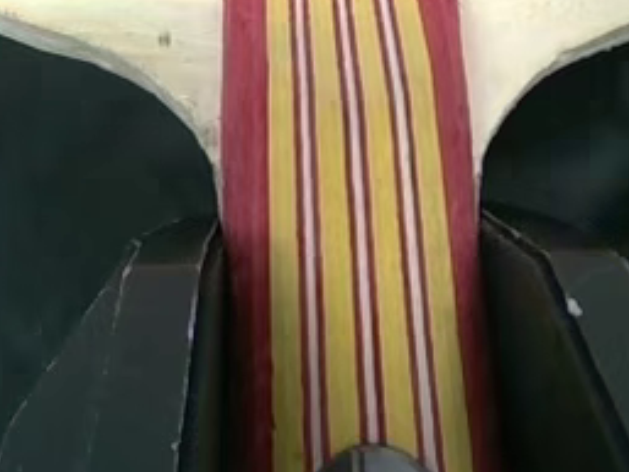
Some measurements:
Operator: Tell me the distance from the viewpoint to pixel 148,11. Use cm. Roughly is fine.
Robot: 10
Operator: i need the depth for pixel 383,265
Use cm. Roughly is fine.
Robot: 9
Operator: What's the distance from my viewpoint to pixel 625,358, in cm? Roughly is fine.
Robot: 7
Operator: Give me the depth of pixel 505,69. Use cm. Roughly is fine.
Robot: 10
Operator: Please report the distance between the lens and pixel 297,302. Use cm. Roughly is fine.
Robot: 9
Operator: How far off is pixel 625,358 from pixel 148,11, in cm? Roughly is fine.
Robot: 6
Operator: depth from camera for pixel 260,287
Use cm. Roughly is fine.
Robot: 9
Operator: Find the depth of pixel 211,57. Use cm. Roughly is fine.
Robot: 10
